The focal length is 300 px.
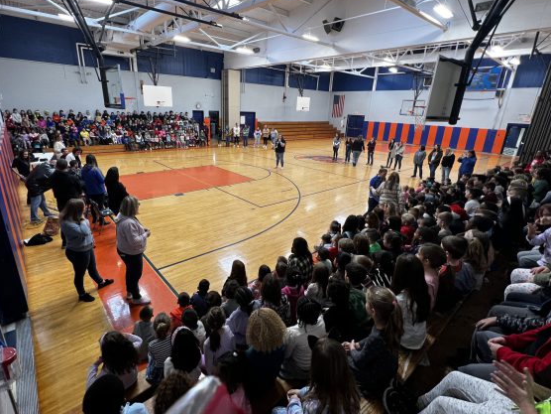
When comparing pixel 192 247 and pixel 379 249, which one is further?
pixel 192 247

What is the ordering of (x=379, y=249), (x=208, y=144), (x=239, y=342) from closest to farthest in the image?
(x=239, y=342)
(x=379, y=249)
(x=208, y=144)

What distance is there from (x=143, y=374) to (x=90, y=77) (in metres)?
17.4

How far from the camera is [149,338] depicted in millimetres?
2874

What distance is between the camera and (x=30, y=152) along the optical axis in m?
10.8

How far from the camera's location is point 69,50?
14382mm

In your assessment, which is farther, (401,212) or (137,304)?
(401,212)

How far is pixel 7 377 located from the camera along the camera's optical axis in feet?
6.03

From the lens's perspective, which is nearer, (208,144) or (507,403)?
(507,403)

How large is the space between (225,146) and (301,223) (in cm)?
1333

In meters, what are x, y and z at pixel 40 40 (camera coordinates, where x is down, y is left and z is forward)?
(-7.84, 11.10, 13.47)

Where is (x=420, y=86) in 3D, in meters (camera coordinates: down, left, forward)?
(-8.57, -10.28, 21.61)

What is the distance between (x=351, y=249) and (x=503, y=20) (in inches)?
358

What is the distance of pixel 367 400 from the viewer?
2083mm

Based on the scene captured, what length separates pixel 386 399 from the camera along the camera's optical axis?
2001 millimetres

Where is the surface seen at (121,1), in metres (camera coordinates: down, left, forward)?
(-4.41, 3.32, 6.20)

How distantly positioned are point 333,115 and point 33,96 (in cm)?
2249

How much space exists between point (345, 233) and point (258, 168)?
27.8 feet

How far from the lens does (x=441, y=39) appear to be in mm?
9559

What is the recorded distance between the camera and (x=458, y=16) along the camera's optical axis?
922cm

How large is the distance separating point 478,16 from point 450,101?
5.48 m

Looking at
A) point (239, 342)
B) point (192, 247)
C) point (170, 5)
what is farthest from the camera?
point (170, 5)

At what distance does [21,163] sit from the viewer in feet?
20.7
